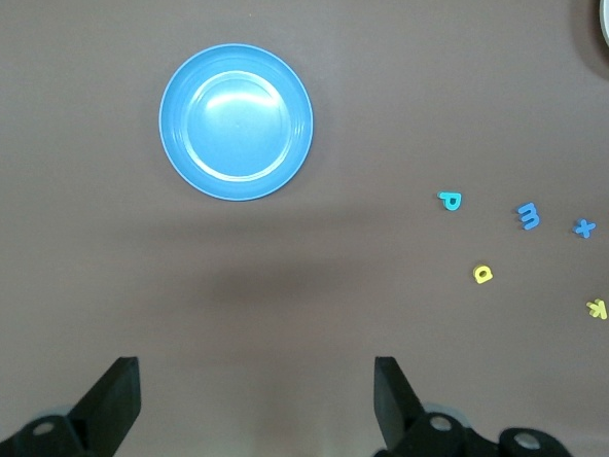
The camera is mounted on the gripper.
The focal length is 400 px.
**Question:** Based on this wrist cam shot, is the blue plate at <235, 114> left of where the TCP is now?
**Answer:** Yep

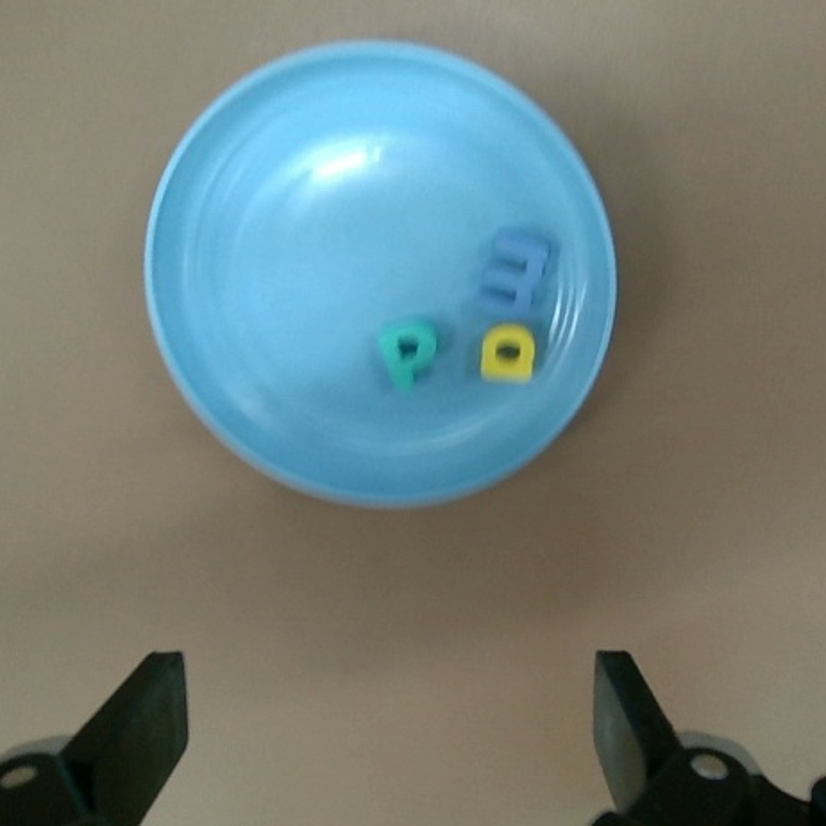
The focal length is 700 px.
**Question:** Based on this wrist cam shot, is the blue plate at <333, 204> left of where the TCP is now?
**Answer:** Yep

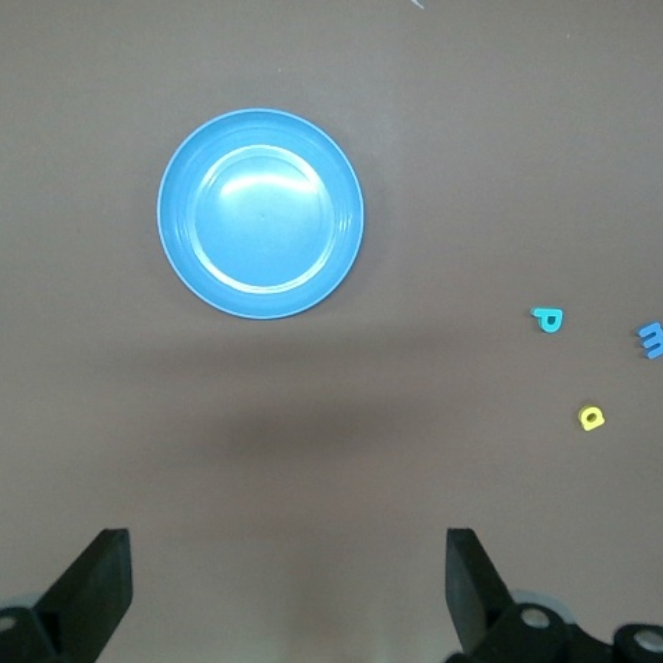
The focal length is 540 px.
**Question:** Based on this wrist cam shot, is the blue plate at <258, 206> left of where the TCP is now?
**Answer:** Yep

